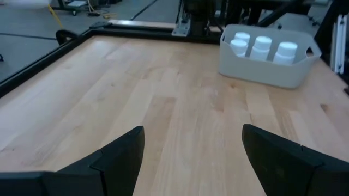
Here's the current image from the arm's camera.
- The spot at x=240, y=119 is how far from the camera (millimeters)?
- 312 millimeters.
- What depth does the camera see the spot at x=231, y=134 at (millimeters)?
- 286 millimeters.
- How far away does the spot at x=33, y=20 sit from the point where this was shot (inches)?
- 129.4 inches.
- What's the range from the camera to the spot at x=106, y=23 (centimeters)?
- 64.7 centimeters.
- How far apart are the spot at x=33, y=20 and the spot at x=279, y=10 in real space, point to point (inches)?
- 168.1 inches.
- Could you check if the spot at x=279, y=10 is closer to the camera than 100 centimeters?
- Yes.
